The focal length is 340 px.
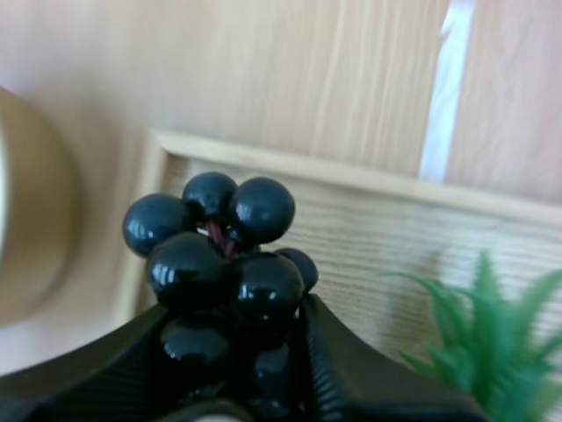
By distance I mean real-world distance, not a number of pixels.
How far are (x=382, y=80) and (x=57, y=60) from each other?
0.570 feet

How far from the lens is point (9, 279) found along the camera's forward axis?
0.132 metres

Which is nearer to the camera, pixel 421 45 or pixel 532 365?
pixel 532 365

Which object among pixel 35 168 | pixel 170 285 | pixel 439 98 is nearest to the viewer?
pixel 170 285

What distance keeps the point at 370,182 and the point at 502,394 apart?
0.085 m

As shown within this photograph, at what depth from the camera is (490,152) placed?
0.162 meters

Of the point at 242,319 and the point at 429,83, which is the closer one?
the point at 242,319

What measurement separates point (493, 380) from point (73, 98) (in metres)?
0.225

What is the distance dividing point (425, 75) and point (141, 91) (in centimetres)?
14.5

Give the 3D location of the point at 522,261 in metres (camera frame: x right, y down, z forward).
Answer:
(0.108, 0.021, 0.152)

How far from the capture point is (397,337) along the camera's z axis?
15.5 centimetres

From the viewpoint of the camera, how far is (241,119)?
17.3 cm

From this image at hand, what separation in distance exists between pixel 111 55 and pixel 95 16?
24 mm

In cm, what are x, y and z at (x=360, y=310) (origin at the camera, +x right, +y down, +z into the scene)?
(3.6, 4.5, 15.7)

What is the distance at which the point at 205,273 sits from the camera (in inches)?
3.55

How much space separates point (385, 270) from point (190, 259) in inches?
3.90

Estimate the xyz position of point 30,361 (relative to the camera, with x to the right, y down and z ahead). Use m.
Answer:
(-0.135, 0.079, 0.180)

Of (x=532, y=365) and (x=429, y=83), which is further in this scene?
(x=429, y=83)

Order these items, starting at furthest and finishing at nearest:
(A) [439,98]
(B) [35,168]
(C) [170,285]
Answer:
(A) [439,98], (B) [35,168], (C) [170,285]

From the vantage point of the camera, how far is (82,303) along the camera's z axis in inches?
7.05

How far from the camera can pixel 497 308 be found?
0.106m

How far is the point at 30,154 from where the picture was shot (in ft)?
0.469

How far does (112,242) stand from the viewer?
17.8 centimetres
